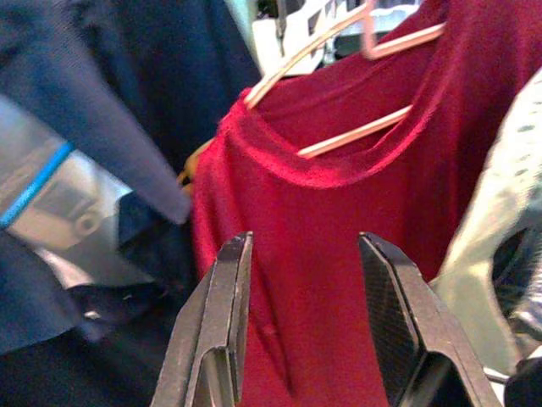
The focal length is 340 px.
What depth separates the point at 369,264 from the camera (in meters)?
0.099

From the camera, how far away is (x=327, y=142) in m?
0.249

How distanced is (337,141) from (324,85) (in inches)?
1.58

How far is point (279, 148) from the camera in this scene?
9.45 inches

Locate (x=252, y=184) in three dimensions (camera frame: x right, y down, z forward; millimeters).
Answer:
(-13, -9, 245)

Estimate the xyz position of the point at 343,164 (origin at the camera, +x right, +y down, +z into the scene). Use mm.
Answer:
(52, -24, 244)

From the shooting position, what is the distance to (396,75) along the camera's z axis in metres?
0.233

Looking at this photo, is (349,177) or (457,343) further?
(349,177)

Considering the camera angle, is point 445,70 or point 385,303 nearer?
point 385,303

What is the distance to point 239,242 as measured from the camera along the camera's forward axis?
0.100 metres

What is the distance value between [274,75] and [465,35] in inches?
4.74

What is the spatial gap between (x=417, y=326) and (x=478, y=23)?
0.703 feet

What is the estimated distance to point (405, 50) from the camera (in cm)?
22.5

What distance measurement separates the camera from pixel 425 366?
6.9 cm

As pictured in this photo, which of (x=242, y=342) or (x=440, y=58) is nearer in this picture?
(x=242, y=342)

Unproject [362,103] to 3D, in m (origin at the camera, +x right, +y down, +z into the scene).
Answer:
(0.064, -0.066, 0.241)

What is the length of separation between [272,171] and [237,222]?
0.147ft

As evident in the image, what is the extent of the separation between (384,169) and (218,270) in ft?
0.620

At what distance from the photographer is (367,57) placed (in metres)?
0.227

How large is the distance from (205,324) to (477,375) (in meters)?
0.053

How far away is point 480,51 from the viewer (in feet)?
0.706
